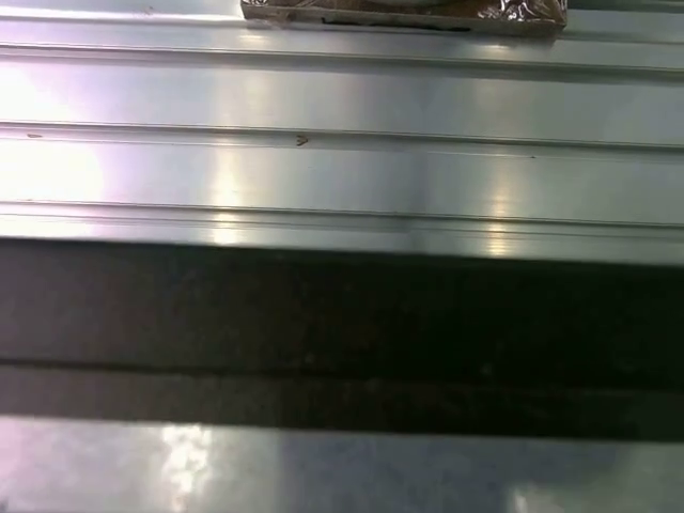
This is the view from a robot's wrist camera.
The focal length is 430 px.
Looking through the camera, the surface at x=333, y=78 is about 21 centimetres away.
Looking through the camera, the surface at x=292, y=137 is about 21 centimetres away.
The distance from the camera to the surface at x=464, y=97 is 21 centimetres.
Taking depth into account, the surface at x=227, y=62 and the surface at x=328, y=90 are 5 centimetres apart.
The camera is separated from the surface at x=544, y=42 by 21 centimetres.
